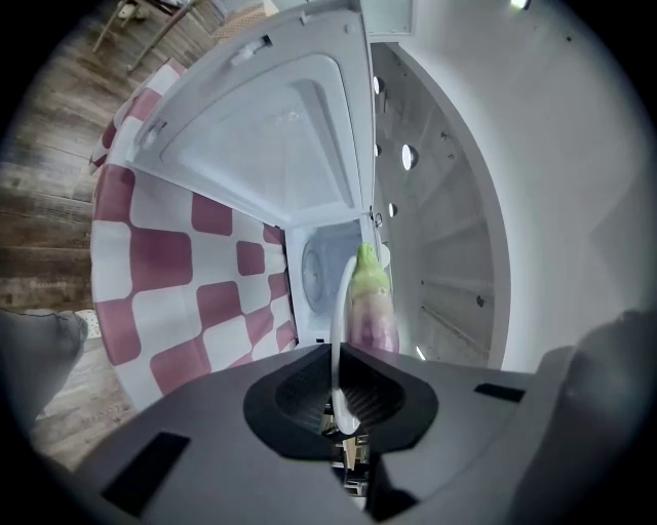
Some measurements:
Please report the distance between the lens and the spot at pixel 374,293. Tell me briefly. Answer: The spot at pixel 374,293 has a depth from the camera of 4.5 in.
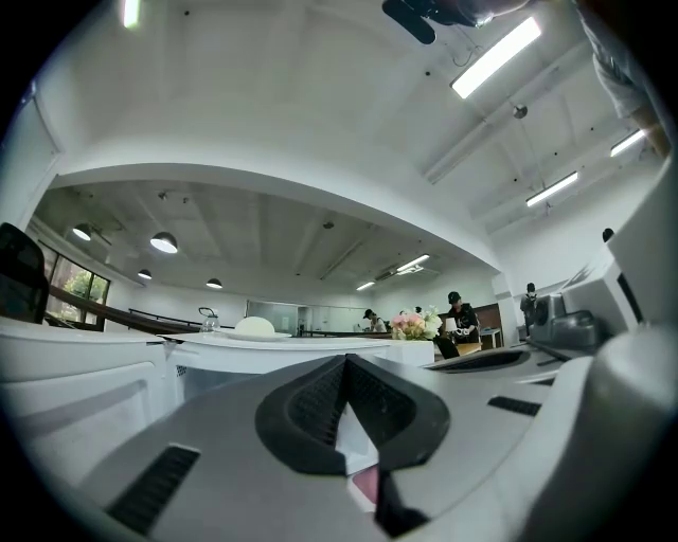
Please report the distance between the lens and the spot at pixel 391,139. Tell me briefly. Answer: The spot at pixel 391,139 has a depth from the camera of 74.2 in.
